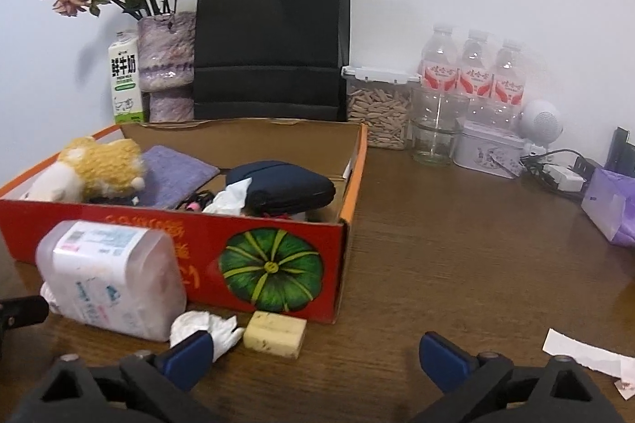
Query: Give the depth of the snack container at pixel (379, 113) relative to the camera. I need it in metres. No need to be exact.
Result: 0.49m
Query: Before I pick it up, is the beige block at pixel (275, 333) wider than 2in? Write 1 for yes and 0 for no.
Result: 0
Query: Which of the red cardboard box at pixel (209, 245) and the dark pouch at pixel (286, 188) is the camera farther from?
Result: the dark pouch
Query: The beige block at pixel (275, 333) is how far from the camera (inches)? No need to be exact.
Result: 7in
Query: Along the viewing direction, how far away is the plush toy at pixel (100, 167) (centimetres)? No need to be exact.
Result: 26cm
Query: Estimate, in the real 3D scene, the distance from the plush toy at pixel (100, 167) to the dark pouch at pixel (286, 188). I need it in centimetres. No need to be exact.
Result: 18cm
